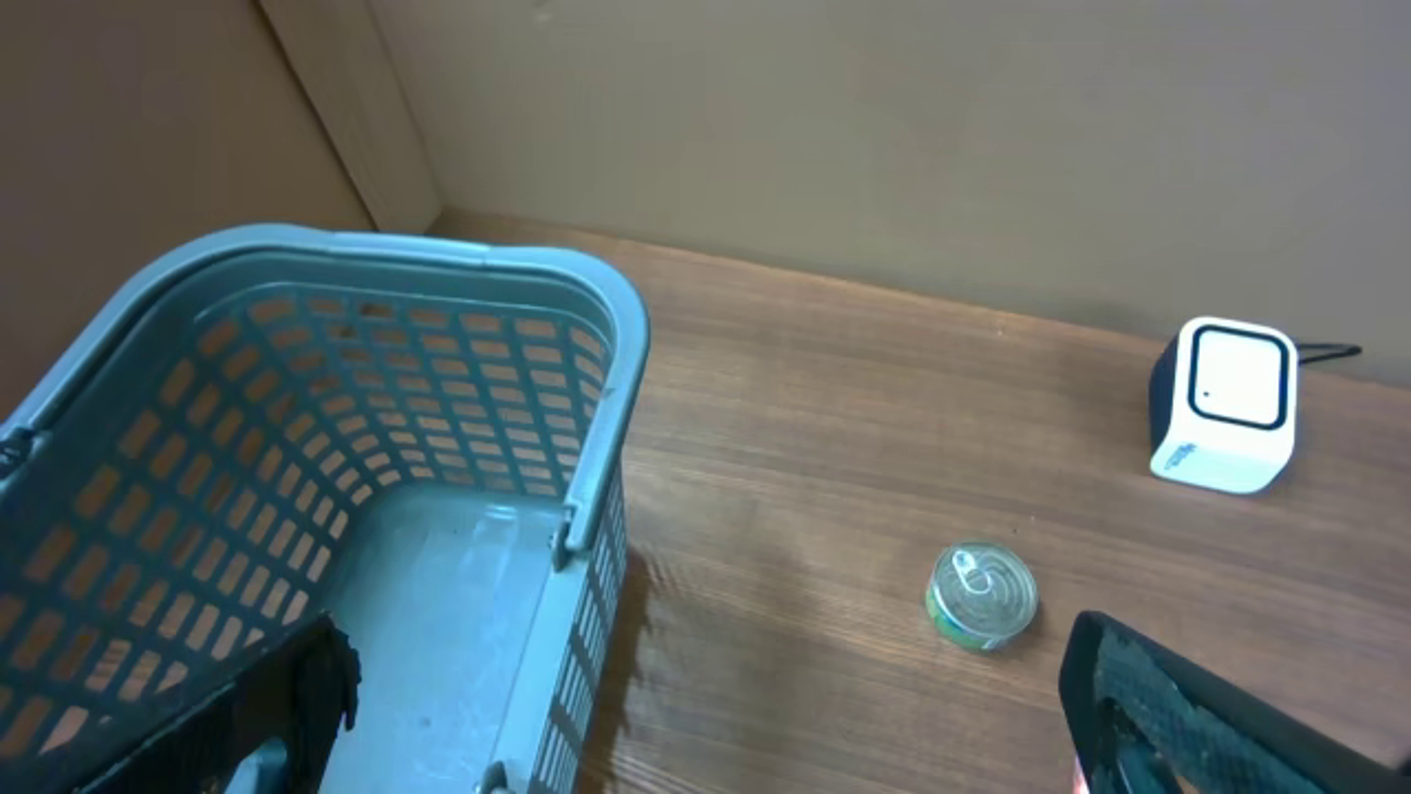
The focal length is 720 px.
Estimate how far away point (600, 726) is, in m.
0.519
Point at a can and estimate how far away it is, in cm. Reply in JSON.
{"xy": [982, 592], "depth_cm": 52.9}
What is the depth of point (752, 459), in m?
0.646
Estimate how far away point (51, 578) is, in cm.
35.6
